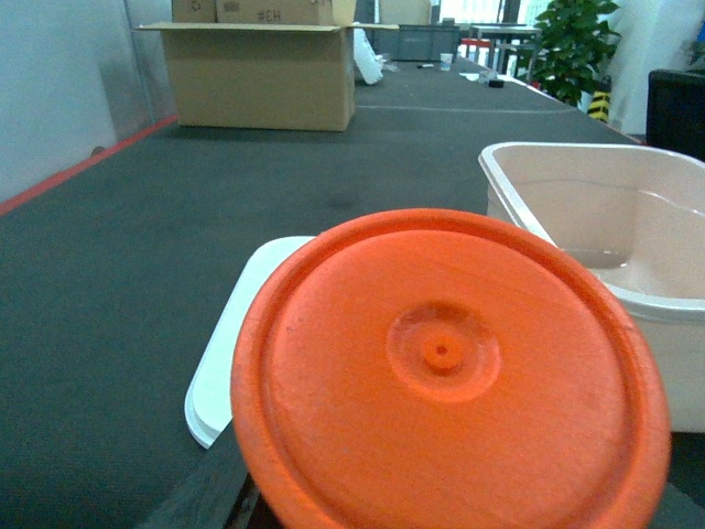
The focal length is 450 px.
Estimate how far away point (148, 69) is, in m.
1.190
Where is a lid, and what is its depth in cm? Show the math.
Position in the image: (438, 374)
Edges: (232, 370), (655, 367)
Apparent size = √((655 - 232)² + (370 - 367)²) = 423 px
True size ≈ 5.9 cm
Distance from the camera = focal length × true size / apparent size = 450 × 5.9 / 423 = 6.3 cm
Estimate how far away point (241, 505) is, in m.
0.064
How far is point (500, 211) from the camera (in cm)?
40.8
